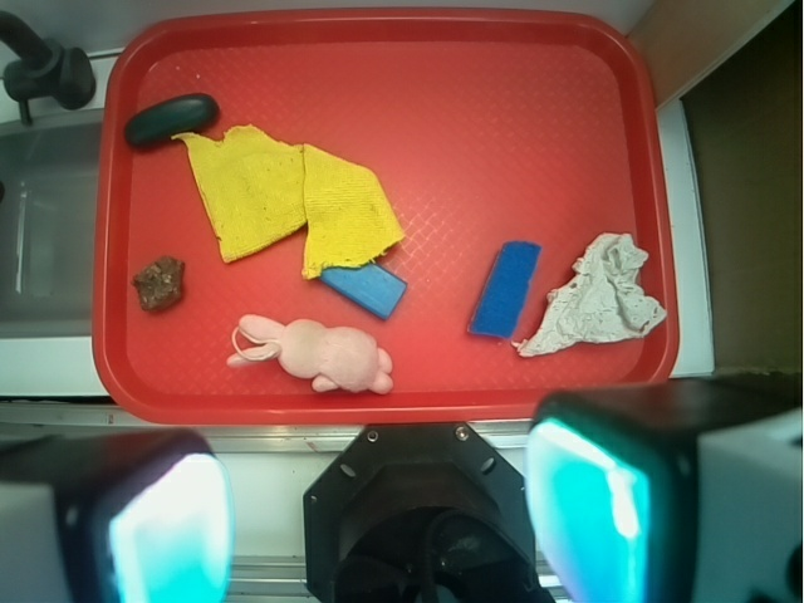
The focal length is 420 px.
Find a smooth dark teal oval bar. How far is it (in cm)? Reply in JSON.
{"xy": [171, 119], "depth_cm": 27.6}
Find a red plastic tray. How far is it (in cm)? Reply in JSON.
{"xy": [376, 52], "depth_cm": 30.0}
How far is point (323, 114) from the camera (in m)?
0.295
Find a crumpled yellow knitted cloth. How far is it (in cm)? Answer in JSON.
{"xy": [283, 201], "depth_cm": 26.9}
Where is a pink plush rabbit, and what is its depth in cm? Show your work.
Position in the image: (320, 353)
Edges: (308, 380), (319, 322)
Span in pixels = √((319 - 308)² + (380 - 322)²) = 59 px
Real span ≈ 3.6 cm
Depth = focal length · real span / span in pixels = 420 · 3.6 / 59 = 25.6 cm
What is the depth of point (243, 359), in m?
0.266
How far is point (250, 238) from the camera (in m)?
0.273
